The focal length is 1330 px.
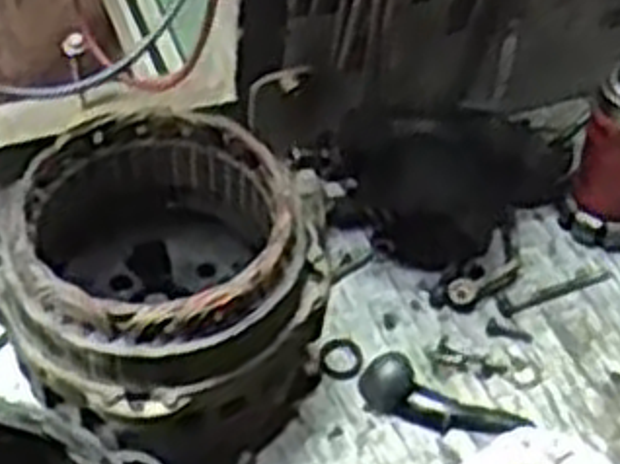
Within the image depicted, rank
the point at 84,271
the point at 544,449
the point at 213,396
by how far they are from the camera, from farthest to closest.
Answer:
the point at 84,271 > the point at 213,396 > the point at 544,449

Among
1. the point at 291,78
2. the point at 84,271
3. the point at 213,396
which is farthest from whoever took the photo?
the point at 291,78

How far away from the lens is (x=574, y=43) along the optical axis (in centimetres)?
74.3

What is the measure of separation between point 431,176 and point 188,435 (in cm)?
18.8

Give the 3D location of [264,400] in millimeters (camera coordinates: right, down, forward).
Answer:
(-20, 72, 578)

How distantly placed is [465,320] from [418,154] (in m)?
0.092

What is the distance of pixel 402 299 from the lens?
68.4cm

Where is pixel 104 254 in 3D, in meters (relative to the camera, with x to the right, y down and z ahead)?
(-0.095, 0.010, 0.619)

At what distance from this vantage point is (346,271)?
702mm

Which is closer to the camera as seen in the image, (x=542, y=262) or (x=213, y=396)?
(x=213, y=396)

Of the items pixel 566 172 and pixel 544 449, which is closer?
pixel 544 449

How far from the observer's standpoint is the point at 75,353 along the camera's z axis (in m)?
0.530

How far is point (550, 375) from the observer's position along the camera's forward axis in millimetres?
656

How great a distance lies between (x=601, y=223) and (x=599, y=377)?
0.089 metres

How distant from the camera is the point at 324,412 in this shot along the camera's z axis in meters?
0.635

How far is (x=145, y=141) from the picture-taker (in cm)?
59.4

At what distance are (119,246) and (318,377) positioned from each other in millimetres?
115

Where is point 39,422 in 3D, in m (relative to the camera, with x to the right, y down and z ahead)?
(-0.085, 0.060, 0.428)

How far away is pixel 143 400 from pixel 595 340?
0.250 metres

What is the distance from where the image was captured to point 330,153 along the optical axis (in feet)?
2.223

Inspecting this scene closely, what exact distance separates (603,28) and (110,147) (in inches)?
11.94

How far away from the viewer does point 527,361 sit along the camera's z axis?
2.166 ft
